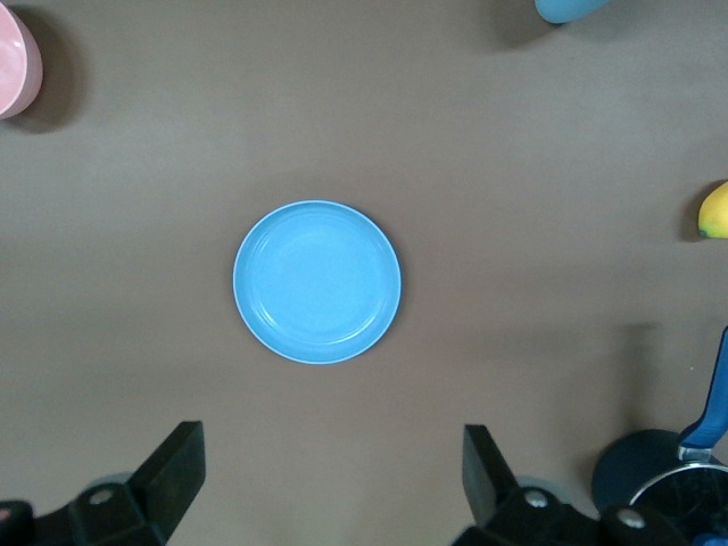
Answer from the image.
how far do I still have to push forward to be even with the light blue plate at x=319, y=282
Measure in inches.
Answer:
15.1 inches
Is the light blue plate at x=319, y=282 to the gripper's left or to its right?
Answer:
left
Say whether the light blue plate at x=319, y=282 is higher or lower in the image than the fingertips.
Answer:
higher
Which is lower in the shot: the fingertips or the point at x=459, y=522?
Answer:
the point at x=459, y=522
